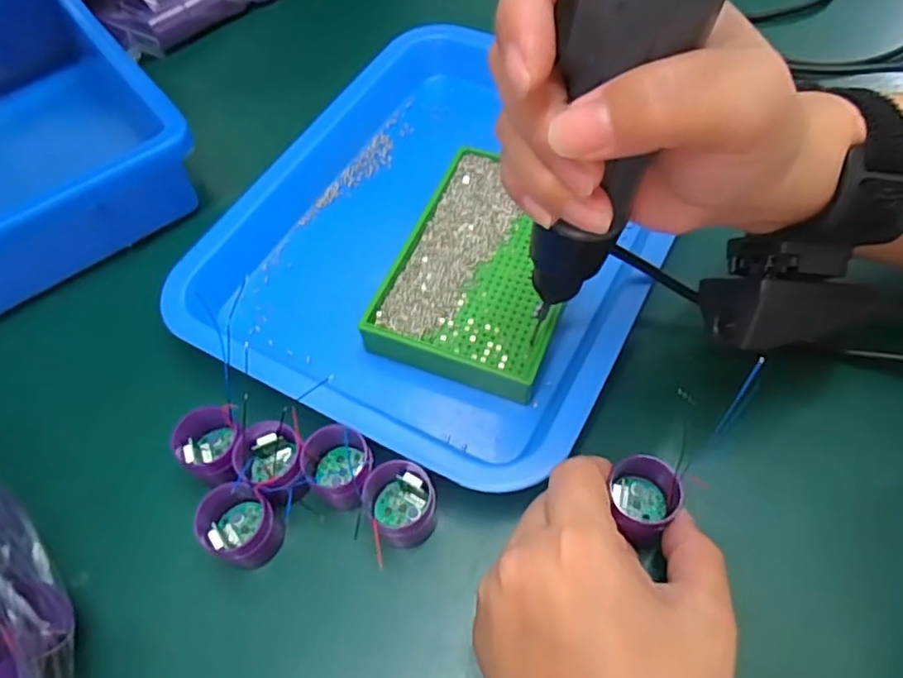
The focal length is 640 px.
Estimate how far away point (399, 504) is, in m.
0.27
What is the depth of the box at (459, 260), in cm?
34.5
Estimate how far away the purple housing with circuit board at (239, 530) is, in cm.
27.9
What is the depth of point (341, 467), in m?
0.27
